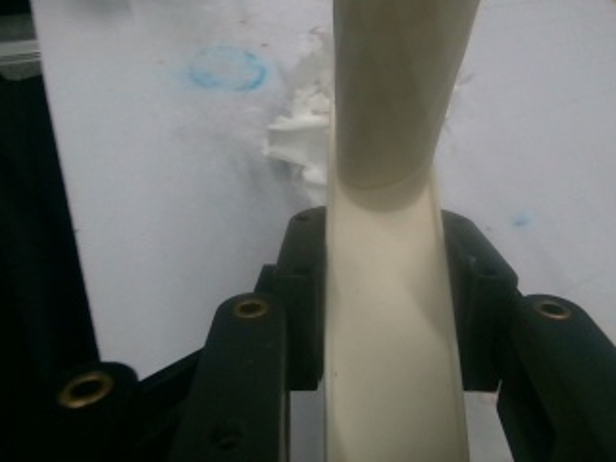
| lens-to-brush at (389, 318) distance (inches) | 3.2 |
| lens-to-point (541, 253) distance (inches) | 8.9 |
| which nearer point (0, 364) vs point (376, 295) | point (376, 295) |
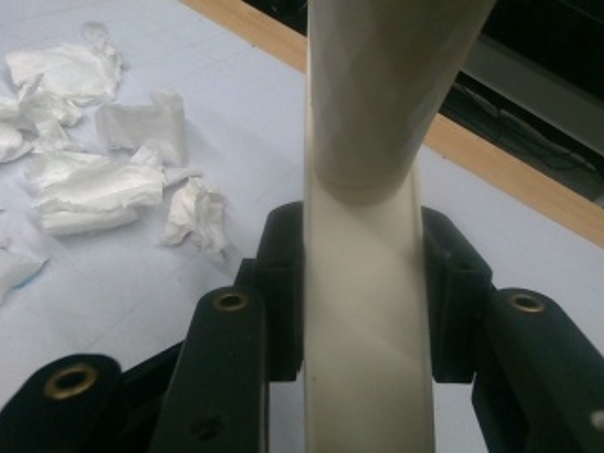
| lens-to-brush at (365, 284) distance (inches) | 3.5 |
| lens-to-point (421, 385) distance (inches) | 3.1 |
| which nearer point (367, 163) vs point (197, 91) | point (367, 163) |
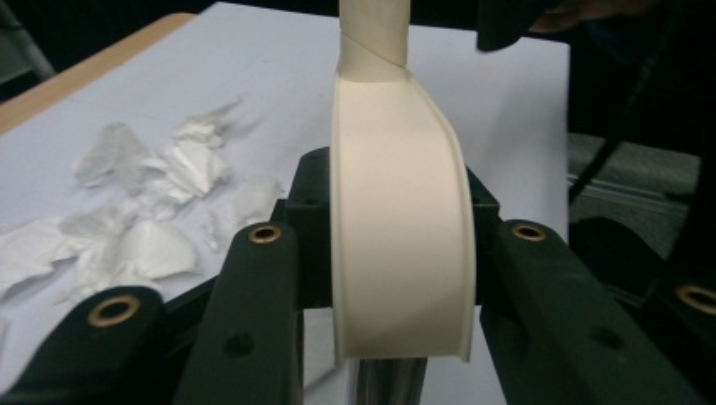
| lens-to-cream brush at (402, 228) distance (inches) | 2.9 |
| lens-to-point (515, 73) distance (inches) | 15.9 |
